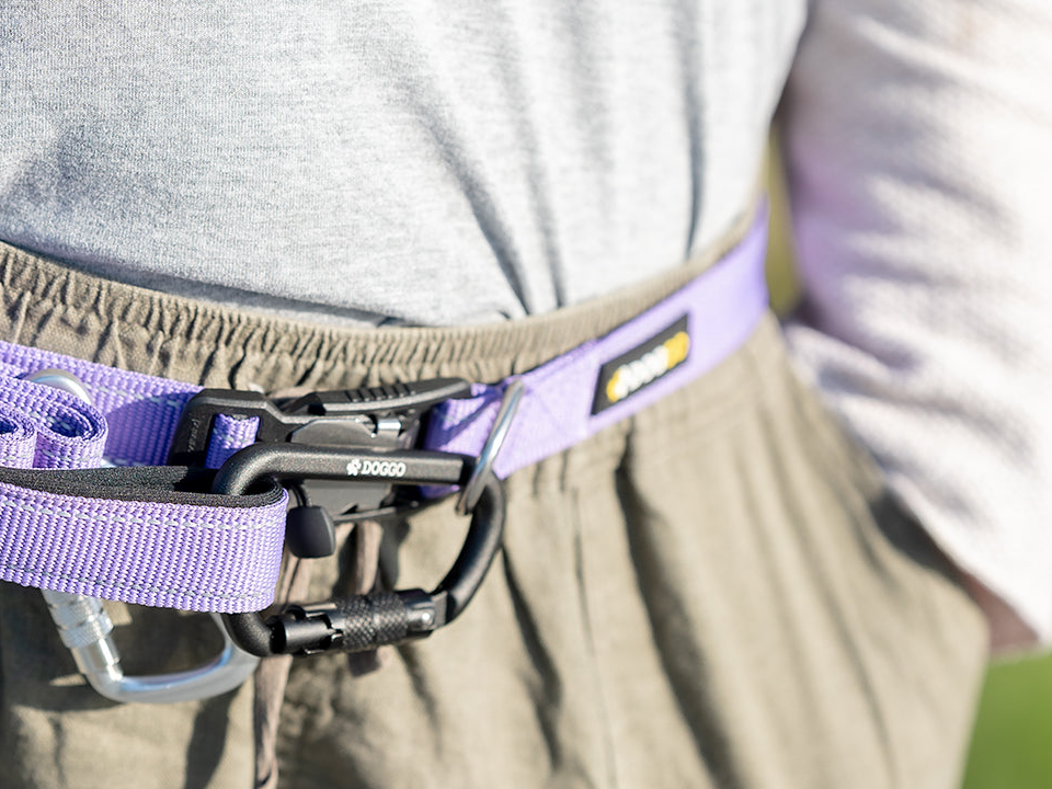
depth check: the silver carabiner seen at column 96, row 628 vs point column 915, row 505, which is farther
=> point column 915, row 505
depth check: point column 15, row 290 vs point column 647, row 345, which is farther
=> point column 647, row 345
Work out how far the black carabiner seen at column 375, row 606 is from the camera's viewpoint.
=> 44.5 centimeters
How far does point column 256, row 385 sit from the black carabiner seen at column 375, row 606?
=> 6.4 centimeters
